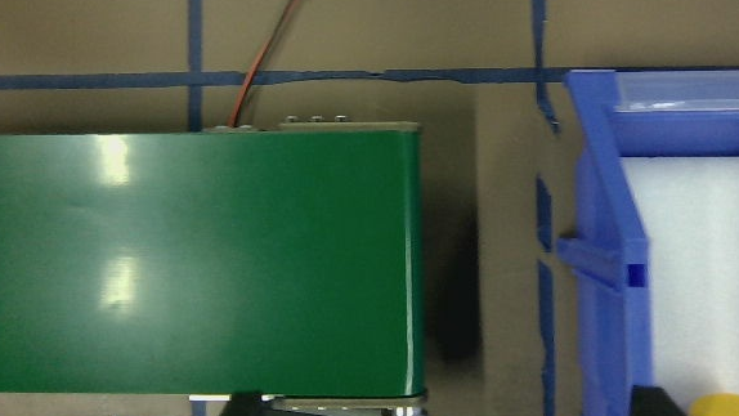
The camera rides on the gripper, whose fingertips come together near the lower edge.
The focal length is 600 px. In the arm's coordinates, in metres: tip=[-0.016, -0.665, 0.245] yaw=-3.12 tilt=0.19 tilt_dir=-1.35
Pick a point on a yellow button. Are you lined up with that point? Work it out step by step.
Yellow button: at (724, 412)
Going straight down, the gripper lands at: (433, 298)
Gap right in the picture ≈ 0.173 m
Gap up in the picture ≈ -0.067 m
Picture right, in the arm's axes = (cos(yaw), sin(yaw)) = (cos(-3.12), sin(-3.12)) = (-1.000, -0.022)
Picture up, in the arm's axes = (-sin(yaw), cos(yaw)) = (0.022, -1.000)
Move = gap right · picture right + gap up · picture up = 0.173 · (-1.000, -0.022) + (-0.067) · (0.022, -1.000) = (-0.174, 0.063) m
Goal = tip + move = (-0.016, -0.665) + (-0.174, 0.063) = (-0.190, -0.602) m
Length of the move = √((-0.174)² + 0.063²) = 0.185 m
Lined up (within 0.02 m)? 0.185 ≥ 0.02, so no
